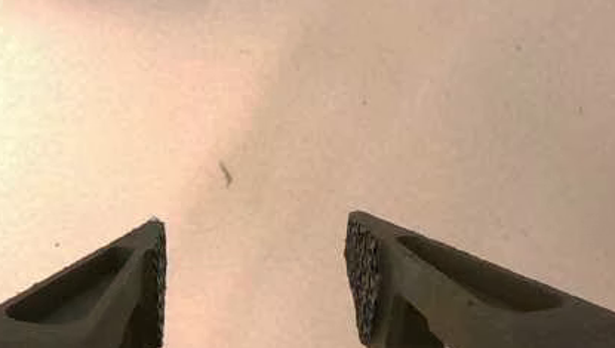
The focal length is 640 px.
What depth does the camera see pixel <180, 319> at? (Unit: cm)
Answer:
34.6 cm
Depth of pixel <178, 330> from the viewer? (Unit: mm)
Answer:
346 mm
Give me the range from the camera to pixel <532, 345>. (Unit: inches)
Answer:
3.3 in
